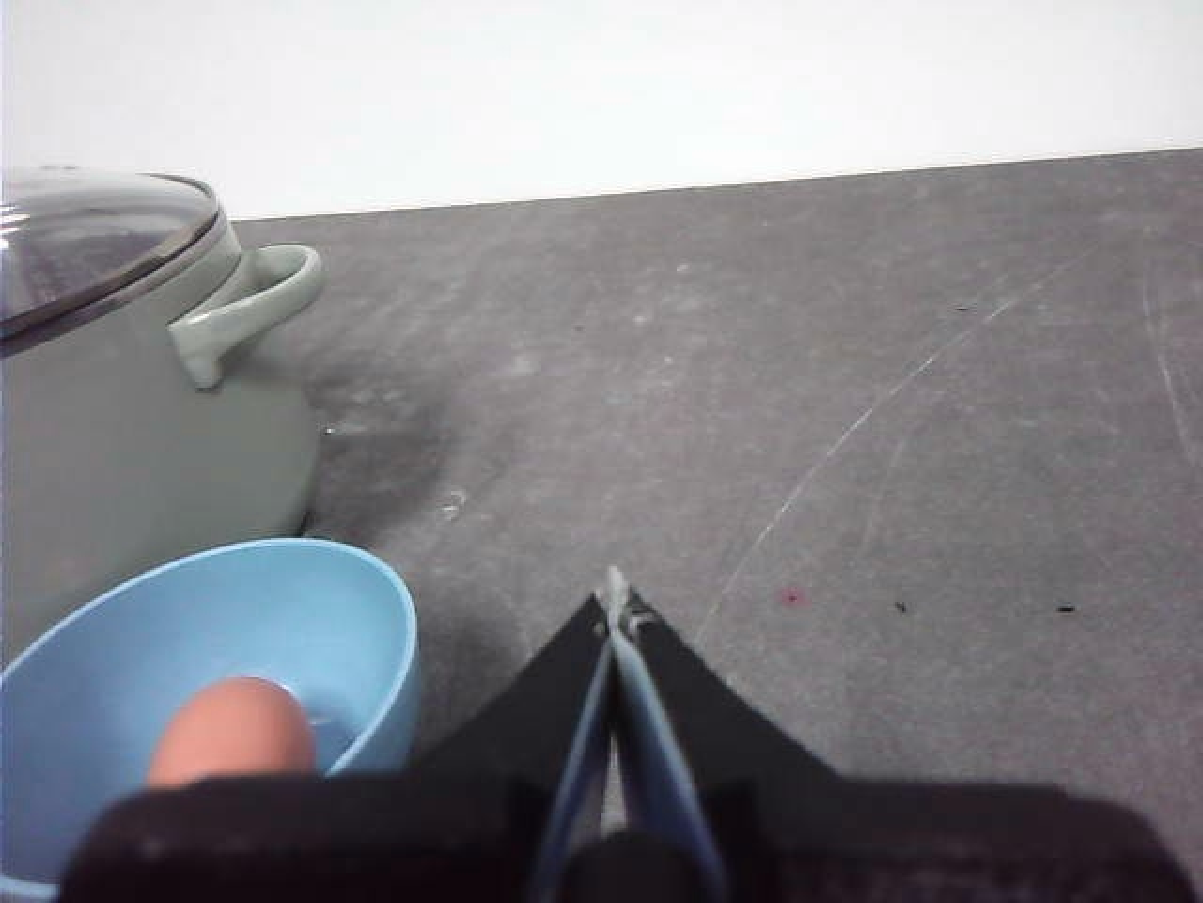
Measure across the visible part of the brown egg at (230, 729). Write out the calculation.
True size ≈ 3.9 cm
Opposite edges: (163, 736), (307, 721)
Size in pixels = √((307 − 163)² + (736 − 721)²) = 145 px
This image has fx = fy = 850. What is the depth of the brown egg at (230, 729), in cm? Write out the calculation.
Depth = focal length × true size / size in pixels = 850 × 3.9 / 145 = 22.9 cm
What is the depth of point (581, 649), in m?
0.107
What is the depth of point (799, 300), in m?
0.520
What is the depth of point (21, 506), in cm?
24.6
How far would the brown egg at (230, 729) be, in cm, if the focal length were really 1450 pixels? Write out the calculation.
Depth = focal length × true size / size in pixels = 1450 × 3.9 / 145 = 39.0 cm
